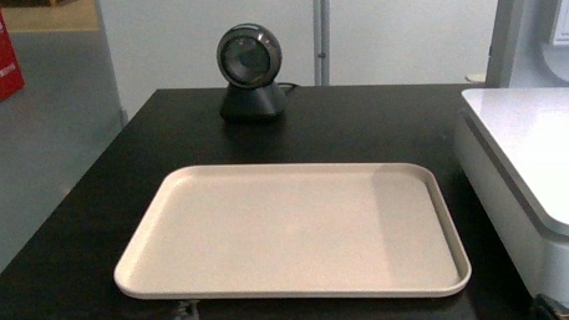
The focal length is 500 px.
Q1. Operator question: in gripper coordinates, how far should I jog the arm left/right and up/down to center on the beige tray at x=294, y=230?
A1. Left 2.8 cm / down 20.8 cm.

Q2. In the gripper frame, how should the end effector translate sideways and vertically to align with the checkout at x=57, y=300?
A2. Left 22.3 cm / down 21.4 cm.

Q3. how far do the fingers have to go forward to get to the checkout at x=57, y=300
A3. 23.7 cm.

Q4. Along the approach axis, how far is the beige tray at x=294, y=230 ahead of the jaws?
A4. 32.9 cm.

